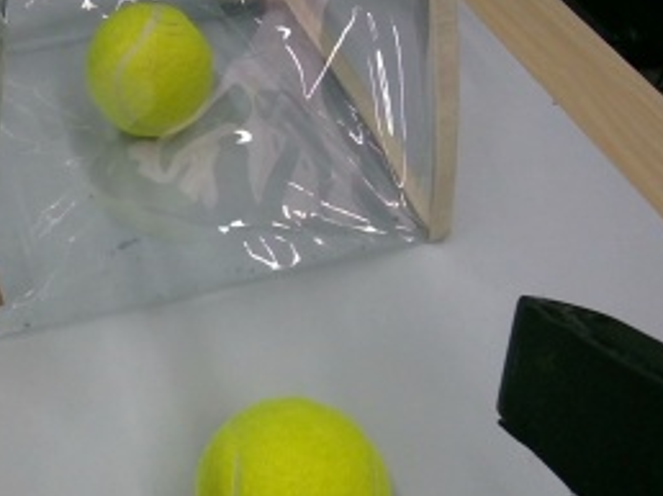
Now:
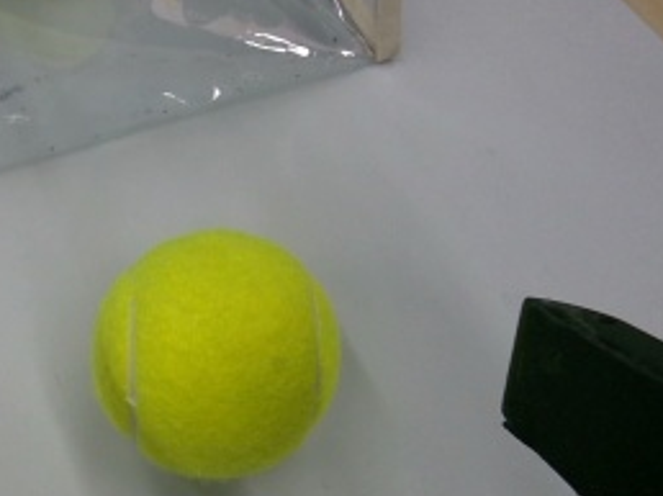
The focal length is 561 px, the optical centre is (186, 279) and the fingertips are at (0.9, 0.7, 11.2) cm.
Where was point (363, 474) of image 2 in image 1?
out of view
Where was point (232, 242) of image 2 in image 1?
[314, 416]
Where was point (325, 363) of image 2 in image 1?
out of view
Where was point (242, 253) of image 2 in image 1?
[322, 427]
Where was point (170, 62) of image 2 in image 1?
[258, 229]
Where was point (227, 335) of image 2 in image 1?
out of view
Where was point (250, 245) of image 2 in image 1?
[328, 419]
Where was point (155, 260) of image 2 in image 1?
[255, 424]
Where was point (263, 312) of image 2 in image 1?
[337, 479]
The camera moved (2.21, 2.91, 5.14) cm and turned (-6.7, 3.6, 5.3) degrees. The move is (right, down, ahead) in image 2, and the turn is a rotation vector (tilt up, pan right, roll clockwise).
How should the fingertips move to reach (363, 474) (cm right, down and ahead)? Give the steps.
Same point in image 1: out of view, so can't triangulate
Depth ≈ 17.4 cm
Right of the camera = (x - centre x) × depth / focal length = (363 - 186) × 17.4 / 561 = 5.5 cm
Down from the camera = (y - centre y) × depth / focal length = (474 - 279) × 17.4 / 561 = 6.0 cm
From the fingertips = (right, down, depth) - fingertips = (5.5, 6.0, 17.4) - (0.9, 0.7, 11.2) = (4.6, 5.3, 6.2) cm
Between the fingers? no
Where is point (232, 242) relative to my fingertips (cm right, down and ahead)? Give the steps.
Same point in image 1: (314, 416)
Lens distortion: small
With the camera's turn undone = (314, 416) rotated by (6.7, -3.6, -5.3) degrees = (284, 337)
Shift in y = 337 - 242 = 95 px
Pixels from centre = 337 - 279 = 58 px
Depth = (focal length × move down - pixels from centre × move ahead) / shift = (561 × 2.91 - 58 × 5.14) / 95 = (1632.51 - 298.12) / 95 = 1334.39 / 95 = 14.0 cm
Right of the camera = (x - centre x) × depth / focal length = (232 - 186) × 14.0 / 561 = 1.1 cm
Down from the camera = (y - centre y) × depth / focal length = (242 - 279) × 14.0 / 561 = -0.9 cm
From the fingertips = (right, down, depth) - fingertips = (1.1, -0.9, 14.0) - (0.9, 0.7, 11.2) = (0.2, -1.6, 2.8) cm
Between the fingers? no
